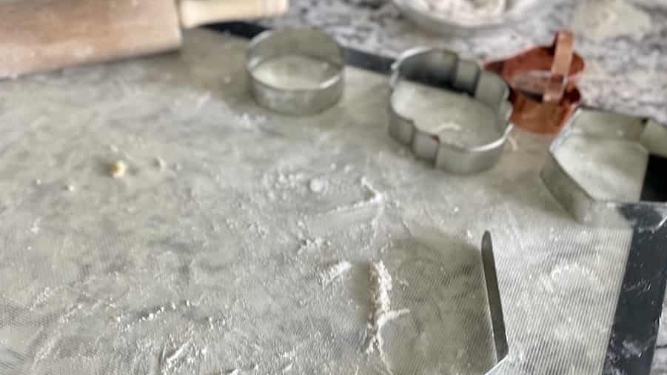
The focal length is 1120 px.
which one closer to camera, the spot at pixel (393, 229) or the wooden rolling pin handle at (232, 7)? The spot at pixel (393, 229)
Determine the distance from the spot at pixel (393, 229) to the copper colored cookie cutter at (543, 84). 17.8 centimetres
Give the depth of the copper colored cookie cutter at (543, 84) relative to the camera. 79.8 centimetres
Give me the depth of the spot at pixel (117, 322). 68.0 centimetres
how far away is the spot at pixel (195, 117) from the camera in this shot 79.5 centimetres
